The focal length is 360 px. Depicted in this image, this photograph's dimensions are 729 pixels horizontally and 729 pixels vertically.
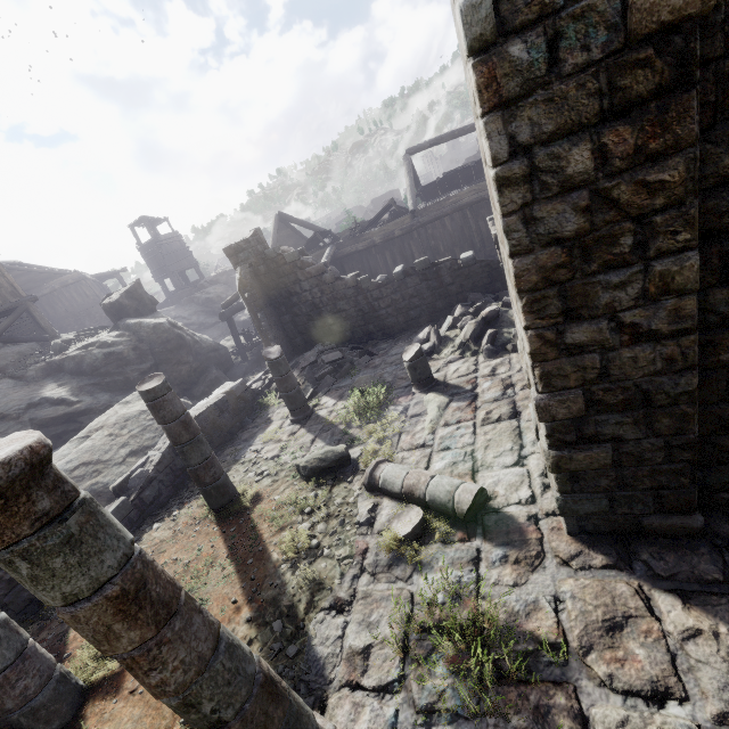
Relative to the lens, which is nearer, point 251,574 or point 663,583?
point 663,583

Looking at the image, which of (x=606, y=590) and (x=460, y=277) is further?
(x=460, y=277)

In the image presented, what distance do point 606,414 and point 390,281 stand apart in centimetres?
1086

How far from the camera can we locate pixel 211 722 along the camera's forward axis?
8.64 feet

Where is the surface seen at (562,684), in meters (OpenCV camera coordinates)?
(1.81, 2.93, 3.34)

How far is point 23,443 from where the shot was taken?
197cm

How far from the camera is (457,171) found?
2328 cm

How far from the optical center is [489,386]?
8.26 metres

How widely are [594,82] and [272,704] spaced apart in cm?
521

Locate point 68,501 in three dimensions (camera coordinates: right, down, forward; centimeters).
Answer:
(-171, 79, 211)

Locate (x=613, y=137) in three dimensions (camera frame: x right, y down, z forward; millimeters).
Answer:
(1747, -1595, 2559)

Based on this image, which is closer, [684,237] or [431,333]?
[684,237]

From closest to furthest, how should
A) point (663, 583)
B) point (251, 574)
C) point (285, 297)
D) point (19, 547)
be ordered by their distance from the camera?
point (19, 547), point (663, 583), point (251, 574), point (285, 297)

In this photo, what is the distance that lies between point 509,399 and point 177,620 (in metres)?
6.63

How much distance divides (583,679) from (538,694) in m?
0.43

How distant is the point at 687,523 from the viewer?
3938 millimetres

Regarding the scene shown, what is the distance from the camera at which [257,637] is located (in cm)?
482

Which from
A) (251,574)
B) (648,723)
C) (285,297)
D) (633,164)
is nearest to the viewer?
(633,164)

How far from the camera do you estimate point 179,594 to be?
2562 mm

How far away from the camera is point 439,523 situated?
5.45 m

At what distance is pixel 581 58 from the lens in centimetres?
240

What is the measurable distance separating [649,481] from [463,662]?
2718 millimetres

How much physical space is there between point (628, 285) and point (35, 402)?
18441 mm
